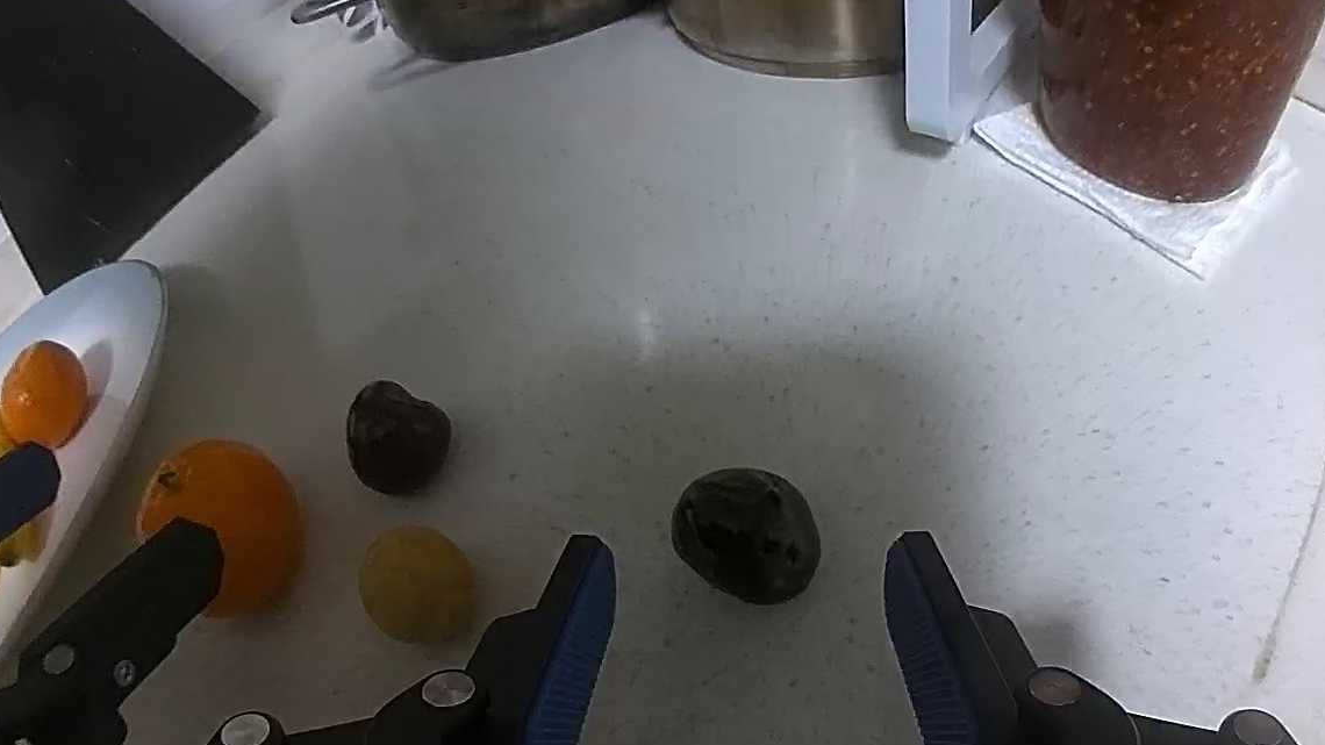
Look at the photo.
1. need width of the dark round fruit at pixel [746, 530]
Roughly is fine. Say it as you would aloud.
three centimetres
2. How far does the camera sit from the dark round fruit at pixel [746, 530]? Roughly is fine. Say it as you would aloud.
thirteen centimetres
